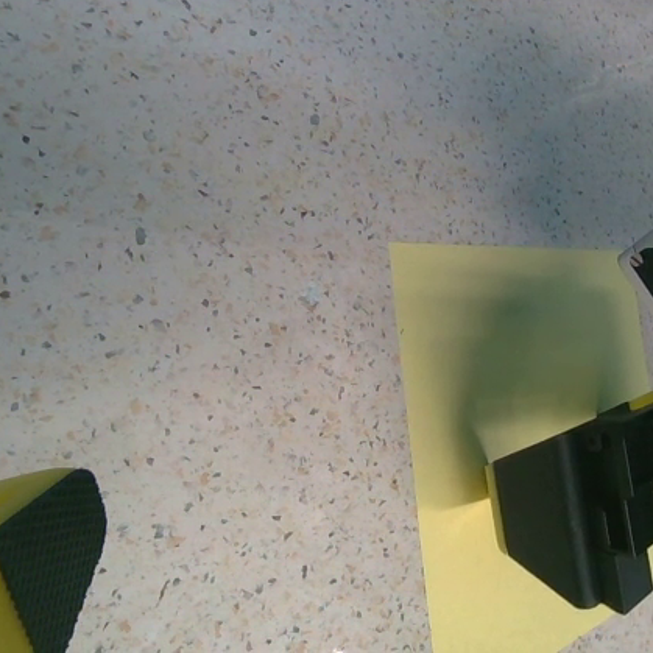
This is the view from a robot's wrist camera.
Q: Should the TCP slide left or right to align with the yellow paper at <518, 337>?
A: right
Q: What's the along-axis gap between the gripper tips and the yellow paper at <518, 337>, in cm?
A: 18.3
